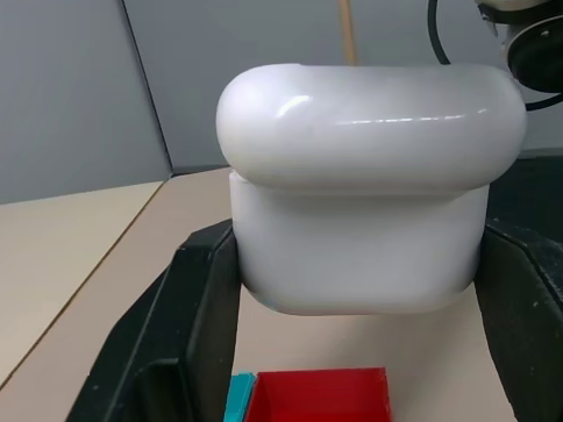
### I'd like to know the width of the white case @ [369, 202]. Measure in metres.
About 0.047 metres

